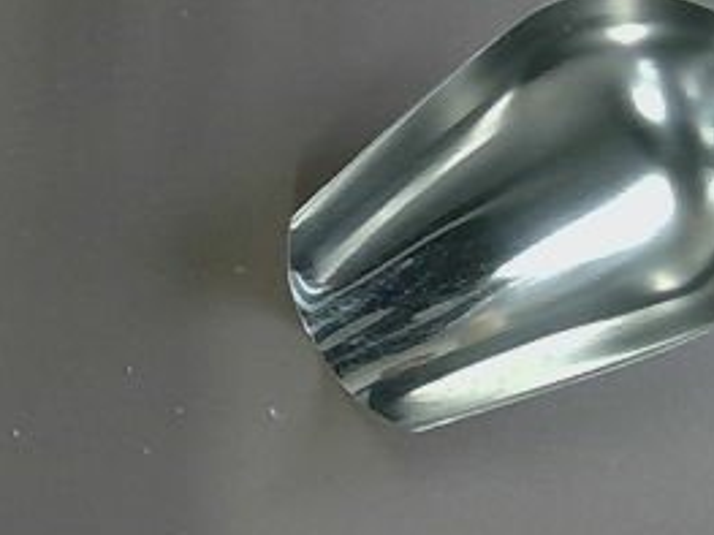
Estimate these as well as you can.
(1) Distance of the spot at column 454, row 164 from the lens in millimeters?
Solution: ~348 mm
(2) Distance of the steel scoop at column 560, row 234 from the lens in millimeters?
Solution: ~348 mm
(3) Distance of the spot at column 481, row 414 from the lens in millimeters?
Solution: ~369 mm
(4) Distance of the spot at column 131, row 378 from the lens in millimeters?
Solution: ~371 mm
